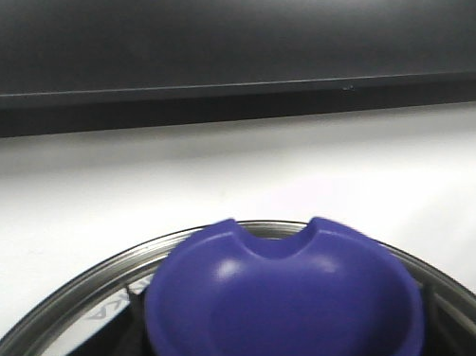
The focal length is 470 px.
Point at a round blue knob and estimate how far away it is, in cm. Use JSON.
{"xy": [296, 330], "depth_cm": 11.1}
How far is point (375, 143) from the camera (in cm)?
37.6
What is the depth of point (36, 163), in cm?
29.4
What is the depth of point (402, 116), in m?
0.38
